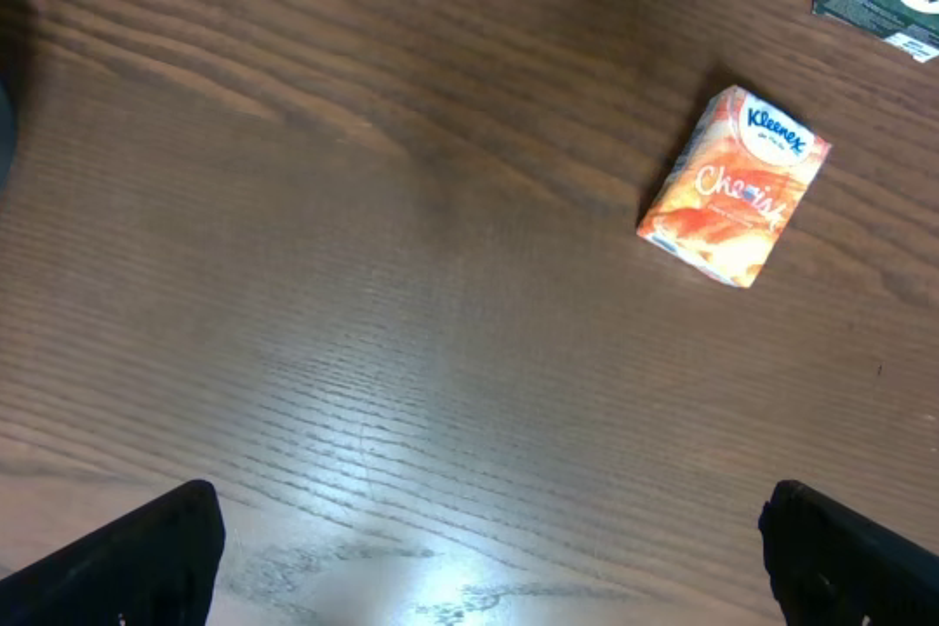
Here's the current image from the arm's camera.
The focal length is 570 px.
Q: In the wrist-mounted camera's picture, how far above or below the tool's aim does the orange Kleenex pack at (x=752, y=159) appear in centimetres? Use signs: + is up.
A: +2.6
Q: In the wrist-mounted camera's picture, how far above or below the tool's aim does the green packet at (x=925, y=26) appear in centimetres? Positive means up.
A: +7.8
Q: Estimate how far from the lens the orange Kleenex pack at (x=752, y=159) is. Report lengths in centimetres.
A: 24.0
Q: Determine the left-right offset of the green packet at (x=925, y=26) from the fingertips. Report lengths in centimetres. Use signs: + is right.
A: +19.5
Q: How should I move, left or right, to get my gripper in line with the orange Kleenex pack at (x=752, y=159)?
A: right
